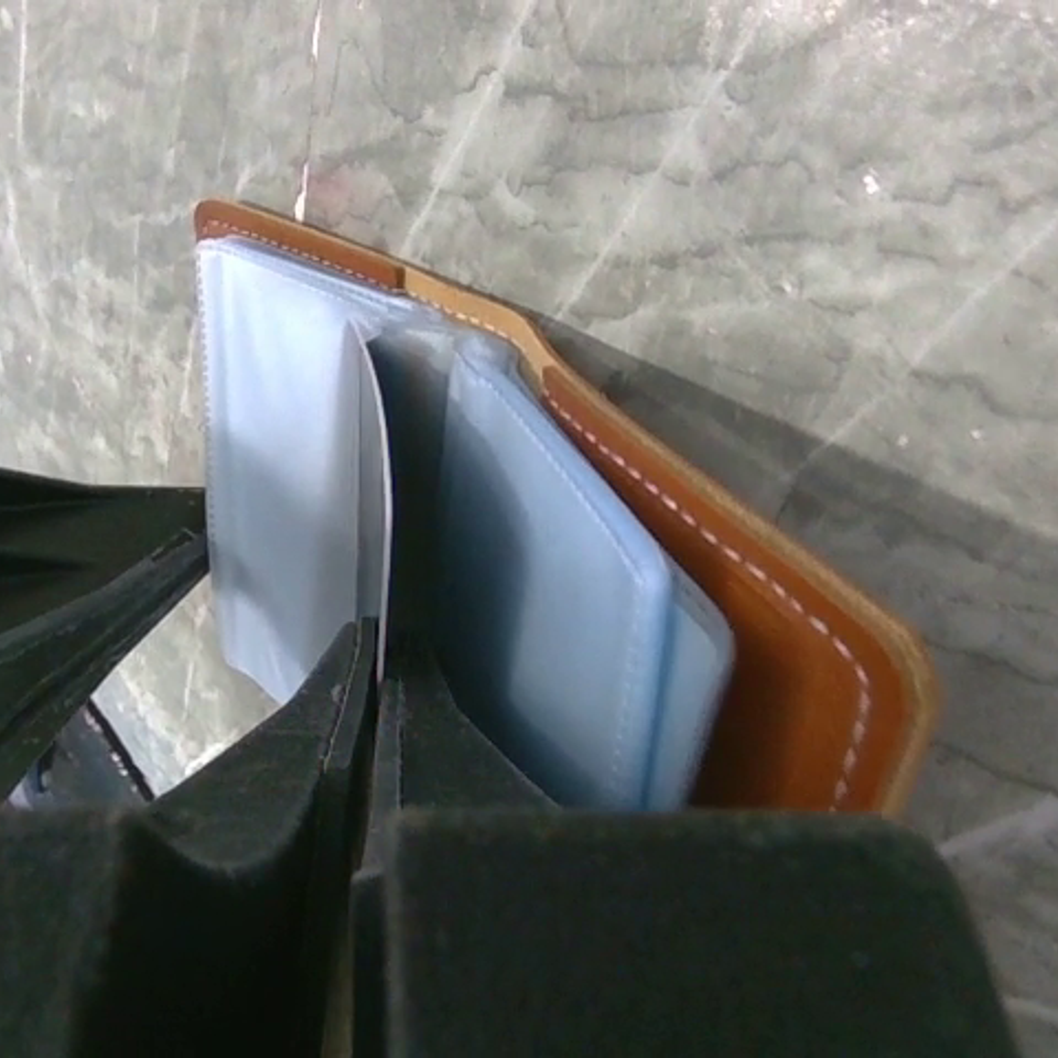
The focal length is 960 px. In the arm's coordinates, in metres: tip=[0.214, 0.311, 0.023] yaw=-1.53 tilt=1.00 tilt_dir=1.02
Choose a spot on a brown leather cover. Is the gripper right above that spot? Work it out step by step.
Brown leather cover: pixel (829, 704)
Spot straight below the gripper: (459, 617)
Offset right in the picture: about 0.069 m
Offset up in the picture: about 0.022 m, ignoring height (the point only appears below the landing spot because of the viewpoint)
Picture right, in the arm's axes = (cos(yaw), sin(yaw)) = (cos(-1.53), sin(-1.53)) = (0.041, -0.999)
Picture up, in the arm's axes = (-sin(yaw), cos(yaw)) = (0.999, 0.041)
Move = offset right * picture right + offset up * picture up = 0.069 * (0.041, -0.999) + 0.022 * (0.999, 0.041) = (0.025, -0.068) m
Target = tip + move = (0.214, 0.311) + (0.025, -0.068) = (0.239, 0.243) m
Length of the move = sqrt(0.025^2 + (-0.068)^2) = 0.072 m
Lined up (within 0.02 m)? 0.072 >= 0.02, so no
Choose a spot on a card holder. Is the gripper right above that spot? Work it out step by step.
Card holder: pixel (578, 633)
Spot straight below the gripper: (459, 617)
Offset right in the picture: about 0.041 m
Offset up in the picture: about 0.020 m
Picture right, in the arm's axes = (cos(yaw), sin(yaw)) = (cos(-1.53), sin(-1.53)) = (0.041, -0.999)
Picture up, in the arm's axes = (-sin(yaw), cos(yaw)) = (0.999, 0.041)
Move = offset right * picture right + offset up * picture up = 0.041 * (0.041, -0.999) + 0.020 * (0.999, 0.041) = (0.022, -0.040) m
Target = tip + move = (0.214, 0.311) + (0.022, -0.040) = (0.236, 0.271) m
Length of the move = sqrt(0.022^2 + (-0.040)^2) = 0.046 m
Lined up (within 0.02 m)? 0.046 >= 0.02, so no
